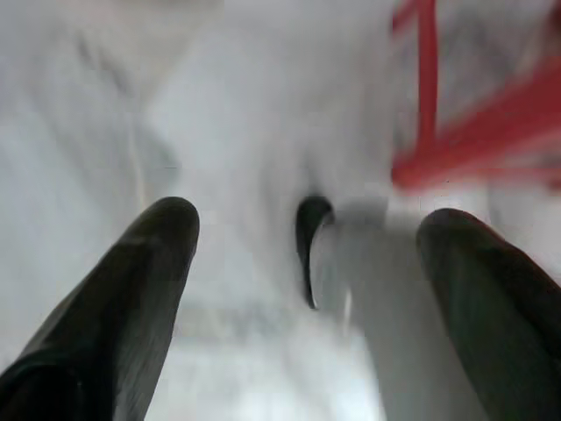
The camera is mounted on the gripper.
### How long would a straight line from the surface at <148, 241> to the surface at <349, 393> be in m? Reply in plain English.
It's about 0.664m.

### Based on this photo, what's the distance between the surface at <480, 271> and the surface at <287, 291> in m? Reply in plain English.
It comes to 0.580m.

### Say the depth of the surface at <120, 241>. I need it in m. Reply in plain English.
I'd say 0.074m.

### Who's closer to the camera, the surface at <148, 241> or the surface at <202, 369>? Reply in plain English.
Closer: the surface at <148, 241>

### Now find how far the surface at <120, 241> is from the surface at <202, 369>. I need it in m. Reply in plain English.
I'd say 0.642m.

